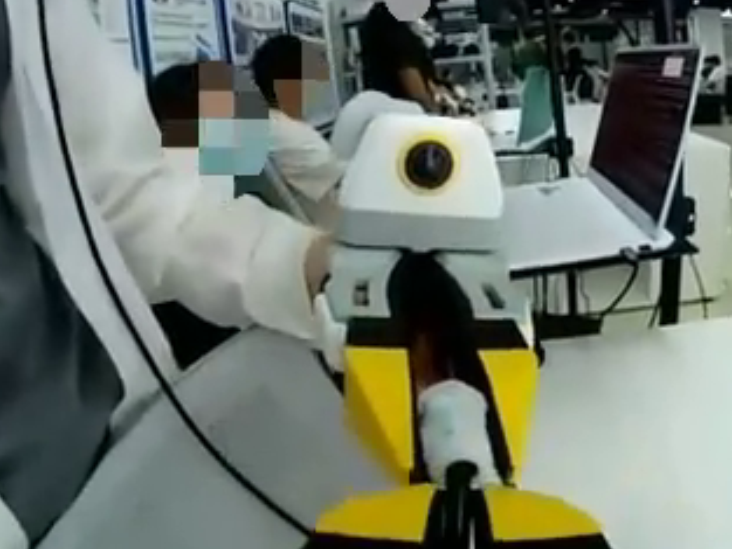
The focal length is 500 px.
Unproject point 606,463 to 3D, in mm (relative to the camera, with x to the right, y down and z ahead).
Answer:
(228, 189, 416)

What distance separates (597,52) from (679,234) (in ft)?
14.855

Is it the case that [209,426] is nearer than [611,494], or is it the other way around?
[209,426]

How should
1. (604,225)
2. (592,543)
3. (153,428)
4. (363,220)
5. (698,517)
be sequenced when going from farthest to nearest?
(604,225), (698,517), (153,428), (363,220), (592,543)

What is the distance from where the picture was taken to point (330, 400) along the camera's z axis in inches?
15.64

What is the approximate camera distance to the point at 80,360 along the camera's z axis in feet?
0.764

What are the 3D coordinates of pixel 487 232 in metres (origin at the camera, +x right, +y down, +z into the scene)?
(0.055, -0.019, 0.220)

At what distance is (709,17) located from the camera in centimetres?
417.8

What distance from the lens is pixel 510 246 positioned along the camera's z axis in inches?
24.13

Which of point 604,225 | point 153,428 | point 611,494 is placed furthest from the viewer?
point 604,225

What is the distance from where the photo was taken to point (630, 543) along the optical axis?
324mm

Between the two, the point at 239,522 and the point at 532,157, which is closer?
the point at 239,522

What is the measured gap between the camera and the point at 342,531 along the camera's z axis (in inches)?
3.47

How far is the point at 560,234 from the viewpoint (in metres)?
0.611

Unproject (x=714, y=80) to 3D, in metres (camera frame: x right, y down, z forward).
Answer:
(4.010, -2.361, 4.438)

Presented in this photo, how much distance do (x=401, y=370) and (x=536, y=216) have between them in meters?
0.591

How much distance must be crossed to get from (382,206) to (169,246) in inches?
7.66

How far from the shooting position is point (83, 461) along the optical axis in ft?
0.706

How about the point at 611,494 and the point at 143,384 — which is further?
the point at 611,494

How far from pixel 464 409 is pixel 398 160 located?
0.122 metres

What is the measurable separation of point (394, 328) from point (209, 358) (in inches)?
7.14

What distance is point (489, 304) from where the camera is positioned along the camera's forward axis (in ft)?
0.638

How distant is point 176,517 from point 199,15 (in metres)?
2.763
